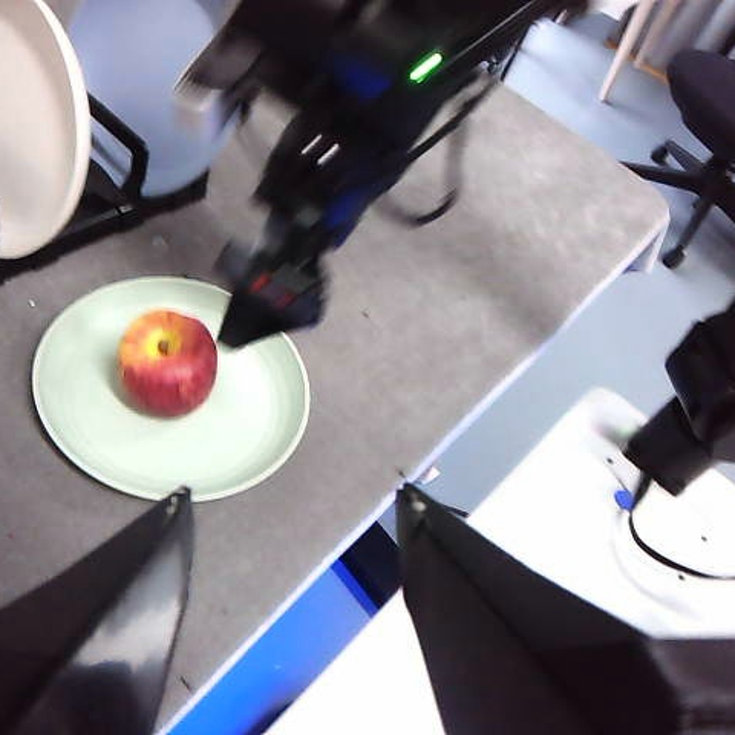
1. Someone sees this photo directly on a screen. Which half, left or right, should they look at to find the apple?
Left
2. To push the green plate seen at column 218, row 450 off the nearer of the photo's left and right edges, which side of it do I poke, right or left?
Right
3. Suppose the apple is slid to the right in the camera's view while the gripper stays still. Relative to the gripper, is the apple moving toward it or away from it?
Toward it
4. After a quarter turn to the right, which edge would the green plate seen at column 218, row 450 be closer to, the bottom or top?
Top
